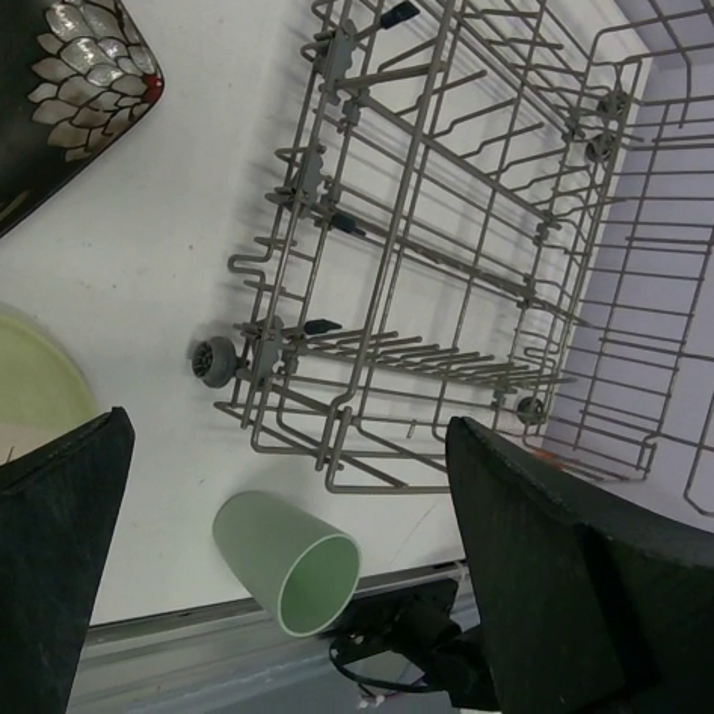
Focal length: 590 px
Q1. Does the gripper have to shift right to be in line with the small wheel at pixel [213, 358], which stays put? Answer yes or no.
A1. No.

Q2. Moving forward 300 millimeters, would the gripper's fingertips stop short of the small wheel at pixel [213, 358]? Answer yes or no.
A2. No.

